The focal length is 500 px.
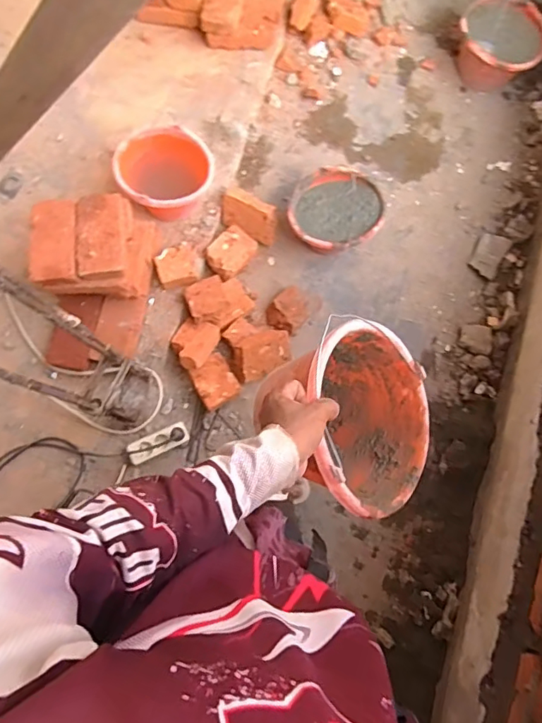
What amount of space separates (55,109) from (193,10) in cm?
52.1

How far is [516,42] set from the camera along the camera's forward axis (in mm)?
1466

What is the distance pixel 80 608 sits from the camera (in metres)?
0.33

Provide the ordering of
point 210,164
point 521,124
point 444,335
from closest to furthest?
point 210,164, point 444,335, point 521,124

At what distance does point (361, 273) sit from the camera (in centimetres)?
153.6

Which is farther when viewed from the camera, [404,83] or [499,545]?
[404,83]

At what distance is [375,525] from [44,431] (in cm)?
93.4

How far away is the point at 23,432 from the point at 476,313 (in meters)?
1.32

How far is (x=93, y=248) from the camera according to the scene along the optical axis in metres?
1.17

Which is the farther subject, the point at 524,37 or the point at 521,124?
the point at 521,124

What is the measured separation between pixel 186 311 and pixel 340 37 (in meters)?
1.06

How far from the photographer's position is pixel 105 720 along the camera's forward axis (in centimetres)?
16.4

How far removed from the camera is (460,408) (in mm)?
1434

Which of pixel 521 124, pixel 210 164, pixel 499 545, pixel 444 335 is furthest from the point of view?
pixel 521 124

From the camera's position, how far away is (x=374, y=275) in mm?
1517

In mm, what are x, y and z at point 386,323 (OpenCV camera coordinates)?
(349, -114, 1523)

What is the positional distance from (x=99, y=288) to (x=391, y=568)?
106.0 centimetres

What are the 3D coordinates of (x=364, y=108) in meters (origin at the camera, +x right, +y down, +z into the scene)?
(0.304, -0.822, 1.637)

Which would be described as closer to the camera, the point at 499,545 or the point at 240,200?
the point at 499,545

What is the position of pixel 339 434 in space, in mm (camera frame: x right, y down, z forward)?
(110, 117, 805)

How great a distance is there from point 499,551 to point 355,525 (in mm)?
374

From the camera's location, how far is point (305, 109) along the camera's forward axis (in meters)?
1.64

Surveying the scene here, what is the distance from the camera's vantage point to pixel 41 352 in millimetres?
1407
